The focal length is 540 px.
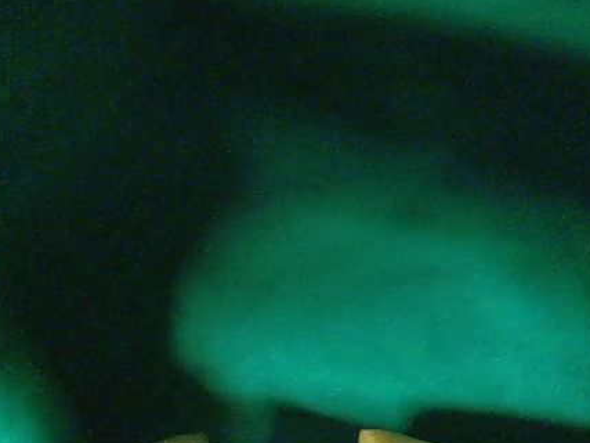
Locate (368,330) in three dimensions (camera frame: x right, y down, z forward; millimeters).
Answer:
(14, 22, 107)

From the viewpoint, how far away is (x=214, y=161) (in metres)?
0.123

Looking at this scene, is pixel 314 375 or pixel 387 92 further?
pixel 387 92

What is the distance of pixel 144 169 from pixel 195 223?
1.9 cm

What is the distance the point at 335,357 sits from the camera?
0.105 meters

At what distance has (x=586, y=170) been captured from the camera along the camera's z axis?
114mm

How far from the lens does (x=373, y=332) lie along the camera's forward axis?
0.106 m

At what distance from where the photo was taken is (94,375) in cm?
10.6

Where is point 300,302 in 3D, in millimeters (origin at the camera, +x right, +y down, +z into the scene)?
(1, 17, 110)

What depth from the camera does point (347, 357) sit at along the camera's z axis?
0.105m

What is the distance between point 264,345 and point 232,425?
0.65 inches

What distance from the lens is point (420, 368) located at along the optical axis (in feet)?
0.338

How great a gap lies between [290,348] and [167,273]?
0.031m

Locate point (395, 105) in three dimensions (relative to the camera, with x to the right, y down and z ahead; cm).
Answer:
(2.3, -2.6, 12.4)

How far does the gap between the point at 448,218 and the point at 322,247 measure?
0.027m

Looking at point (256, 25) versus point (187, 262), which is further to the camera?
point (256, 25)

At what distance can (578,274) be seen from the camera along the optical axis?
0.106 metres

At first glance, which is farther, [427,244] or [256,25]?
[256,25]

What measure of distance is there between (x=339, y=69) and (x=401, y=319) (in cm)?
6.0

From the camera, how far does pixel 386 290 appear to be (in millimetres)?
109

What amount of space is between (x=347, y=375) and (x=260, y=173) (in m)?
0.047
